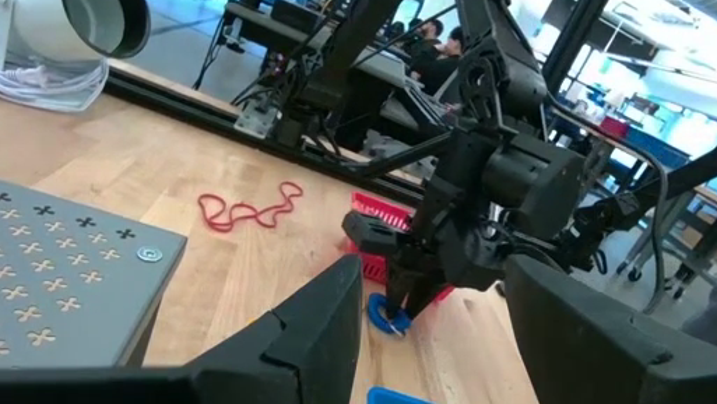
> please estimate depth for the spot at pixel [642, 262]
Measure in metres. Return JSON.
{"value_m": 3.384}
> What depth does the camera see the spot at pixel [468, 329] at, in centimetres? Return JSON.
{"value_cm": 51.4}
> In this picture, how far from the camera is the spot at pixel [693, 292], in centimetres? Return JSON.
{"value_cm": 338.5}
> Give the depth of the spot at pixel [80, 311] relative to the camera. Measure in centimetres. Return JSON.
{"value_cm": 16.1}
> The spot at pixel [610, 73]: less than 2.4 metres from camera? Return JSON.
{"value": false}
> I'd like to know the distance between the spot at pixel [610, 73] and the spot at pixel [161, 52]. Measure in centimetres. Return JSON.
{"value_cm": 410.1}
